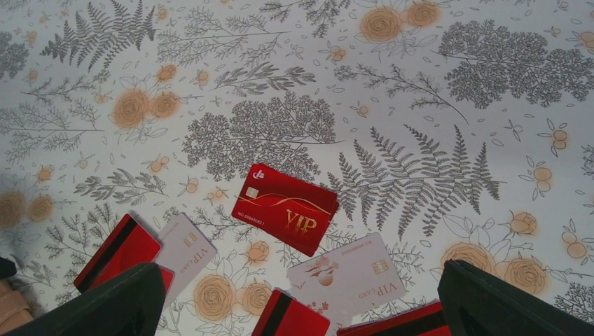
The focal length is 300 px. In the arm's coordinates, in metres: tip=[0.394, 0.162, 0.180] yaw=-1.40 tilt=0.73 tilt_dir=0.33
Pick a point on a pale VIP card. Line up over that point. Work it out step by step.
Pale VIP card: at (349, 278)
Where the gripper would land: (337, 263)
Error right in the picture ≈ 0.010 m
Error up in the picture ≈ -0.012 m
Picture right, in the arm's axes = (cos(yaw), sin(yaw)) = (cos(-1.40), sin(-1.40)) = (0.170, -0.985)
Picture up, in the arm's axes = (-sin(yaw), cos(yaw)) = (0.985, 0.170)
Move = error right * picture right + error up * picture up = 0.010 * (0.170, -0.985) + (-0.012) * (0.985, 0.170) = (-0.010, -0.012) m
New position = tip + move = (0.394, 0.162) + (-0.010, -0.012) = (0.384, 0.150) m
Distance to move = sqrt((-0.010)^2 + (-0.012)^2) = 0.016 m
Already lined up (within 0.02 m)? 0.016 < 0.02, so yes
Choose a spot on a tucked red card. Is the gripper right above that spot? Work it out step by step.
Tucked red card: at (287, 318)
Where the gripper would land: (337, 263)
Error right in the picture ≈ -0.043 m
Error up in the picture ≈ -0.044 m
Picture right, in the arm's axes = (cos(yaw), sin(yaw)) = (cos(-1.40), sin(-1.40)) = (0.170, -0.985)
Picture up, in the arm's axes = (-sin(yaw), cos(yaw)) = (0.985, 0.170)
Move = error right * picture right + error up * picture up = -0.043 * (0.170, -0.985) + (-0.044) * (0.985, 0.170) = (-0.051, 0.035) m
New position = tip + move = (0.394, 0.162) + (-0.051, 0.035) = (0.343, 0.197) m
Distance to move = sqrt((-0.051)^2 + 0.035^2) = 0.062 m
Lined up (within 0.02 m)? 0.062 >= 0.02, so no
